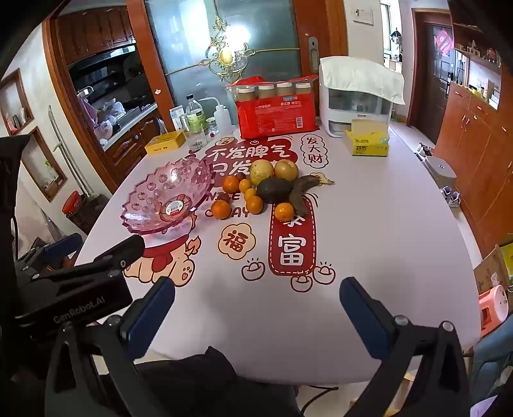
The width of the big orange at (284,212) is 4.1 centimeters.
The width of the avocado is 7.6 centimeters.
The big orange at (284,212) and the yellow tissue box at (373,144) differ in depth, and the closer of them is the big orange.
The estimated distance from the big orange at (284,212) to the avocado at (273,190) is 6.2 centimeters.
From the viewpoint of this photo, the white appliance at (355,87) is 44.8 centimeters away.
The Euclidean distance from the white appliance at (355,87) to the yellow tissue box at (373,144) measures 19.1 centimeters.
